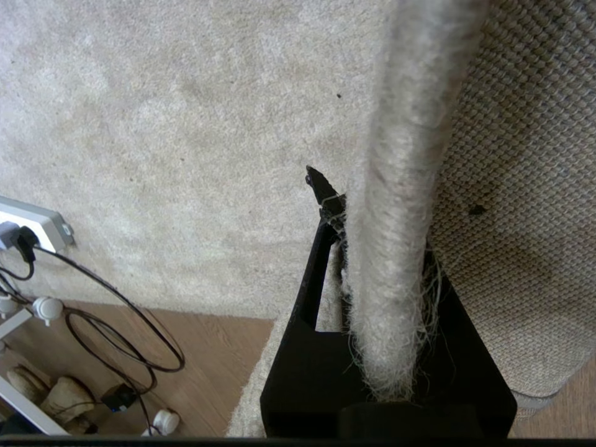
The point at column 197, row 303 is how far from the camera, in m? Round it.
Around 0.54m.
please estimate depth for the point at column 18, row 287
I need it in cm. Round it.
The point at column 18, row 287 sits about 85cm away.
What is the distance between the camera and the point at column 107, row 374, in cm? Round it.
I'd estimate 98cm.
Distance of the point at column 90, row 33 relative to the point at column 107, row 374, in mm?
Roughly 843mm in a straight line.
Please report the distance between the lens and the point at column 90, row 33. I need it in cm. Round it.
Depth: 37cm.
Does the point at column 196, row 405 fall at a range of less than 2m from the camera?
Yes.
